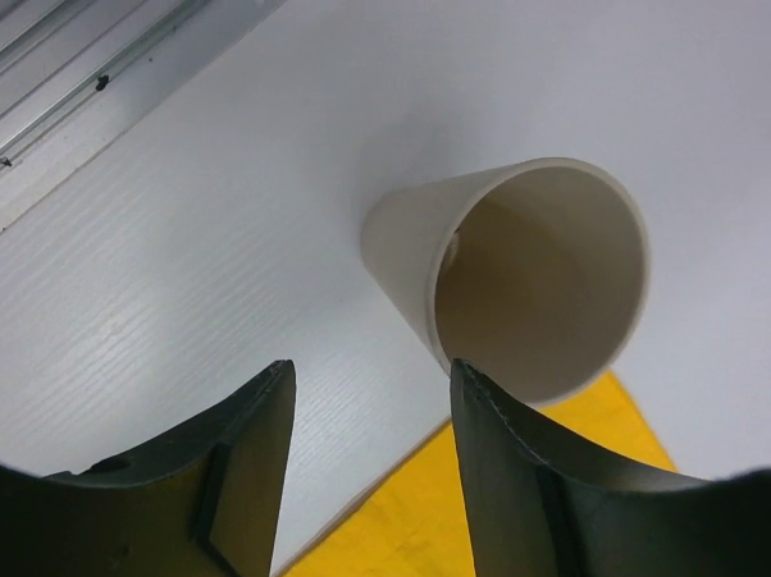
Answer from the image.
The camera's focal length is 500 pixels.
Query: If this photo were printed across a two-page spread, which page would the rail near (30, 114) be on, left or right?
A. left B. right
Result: A
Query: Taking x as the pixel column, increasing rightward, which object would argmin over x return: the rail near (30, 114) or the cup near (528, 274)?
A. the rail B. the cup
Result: A
